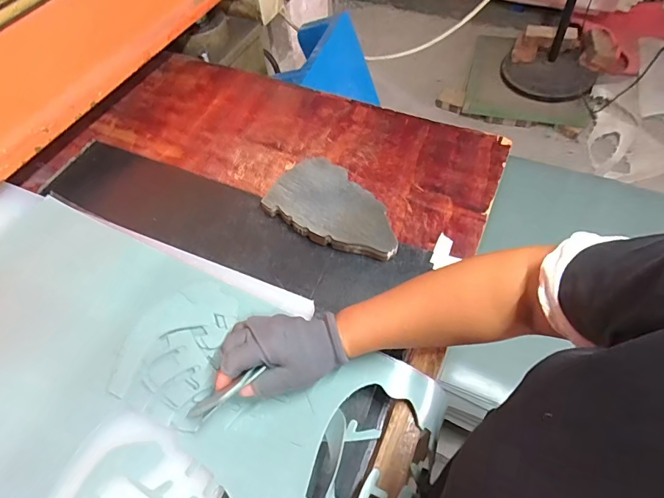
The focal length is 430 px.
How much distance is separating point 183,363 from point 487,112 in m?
1.993

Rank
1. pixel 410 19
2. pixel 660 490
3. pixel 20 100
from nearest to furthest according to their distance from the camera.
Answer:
pixel 660 490, pixel 20 100, pixel 410 19

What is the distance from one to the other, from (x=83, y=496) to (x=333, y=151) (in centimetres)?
53.5

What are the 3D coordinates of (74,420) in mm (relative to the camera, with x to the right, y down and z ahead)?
(-261, 174, 434)

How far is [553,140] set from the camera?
184.7cm

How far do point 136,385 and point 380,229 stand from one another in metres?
0.333

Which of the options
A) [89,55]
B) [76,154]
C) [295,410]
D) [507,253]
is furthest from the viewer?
[76,154]

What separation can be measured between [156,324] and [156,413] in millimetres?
95

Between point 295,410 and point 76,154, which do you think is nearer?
point 295,410

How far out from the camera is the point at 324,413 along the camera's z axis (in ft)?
1.396

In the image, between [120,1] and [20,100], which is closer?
[20,100]

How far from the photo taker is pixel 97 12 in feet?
2.055

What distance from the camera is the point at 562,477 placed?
0.678ft

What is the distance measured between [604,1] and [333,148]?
215.7cm

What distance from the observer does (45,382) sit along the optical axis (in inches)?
17.95

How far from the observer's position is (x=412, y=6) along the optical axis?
2468 millimetres

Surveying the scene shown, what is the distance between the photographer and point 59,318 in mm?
492

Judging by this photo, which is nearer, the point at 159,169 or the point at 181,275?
the point at 181,275

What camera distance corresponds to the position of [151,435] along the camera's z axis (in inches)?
16.62

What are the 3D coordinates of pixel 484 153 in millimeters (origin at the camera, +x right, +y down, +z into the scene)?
(240, -150, 675)

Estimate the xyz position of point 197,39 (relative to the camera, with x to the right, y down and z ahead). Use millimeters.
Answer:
(-277, -431, 882)

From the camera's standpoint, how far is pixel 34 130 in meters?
0.596

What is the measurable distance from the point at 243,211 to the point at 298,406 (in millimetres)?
290
